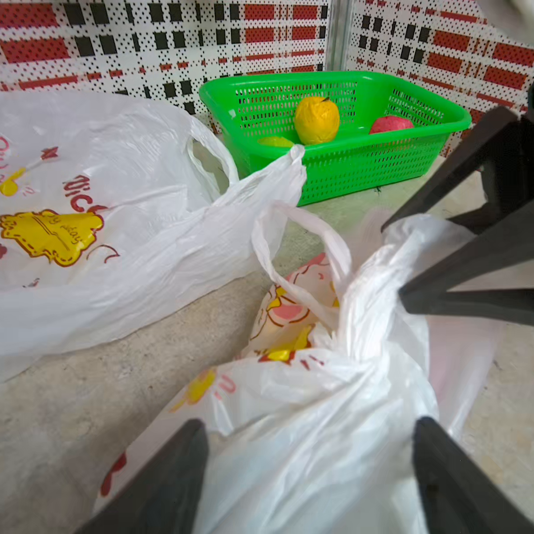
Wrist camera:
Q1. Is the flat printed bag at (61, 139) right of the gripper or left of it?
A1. left

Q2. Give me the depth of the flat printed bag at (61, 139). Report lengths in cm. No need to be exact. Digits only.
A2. 31

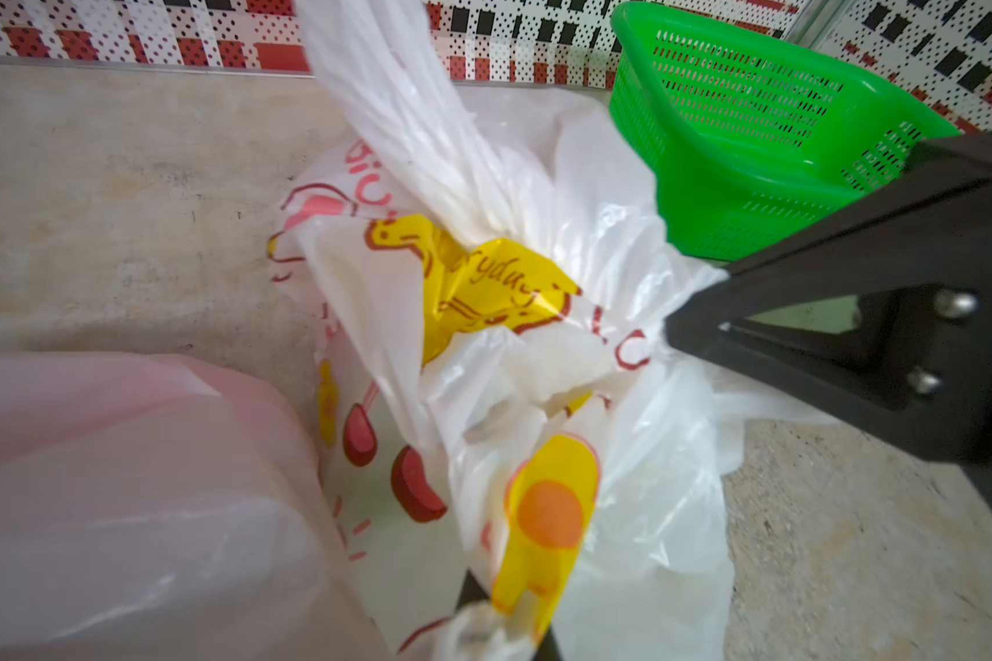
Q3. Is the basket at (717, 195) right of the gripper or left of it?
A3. right

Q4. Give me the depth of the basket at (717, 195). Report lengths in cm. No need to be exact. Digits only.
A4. 28

